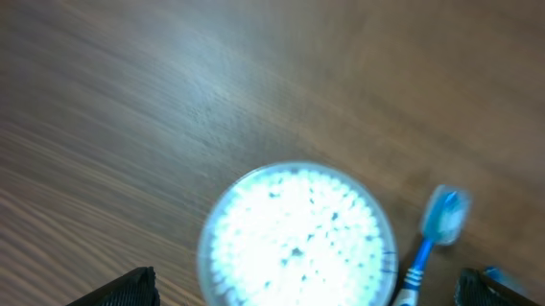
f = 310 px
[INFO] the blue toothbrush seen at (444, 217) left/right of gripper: right
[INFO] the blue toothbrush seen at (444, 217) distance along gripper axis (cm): 8.9
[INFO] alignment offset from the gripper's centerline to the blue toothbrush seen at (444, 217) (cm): 8.5 right, 3.6 down
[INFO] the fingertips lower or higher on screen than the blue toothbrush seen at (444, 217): lower
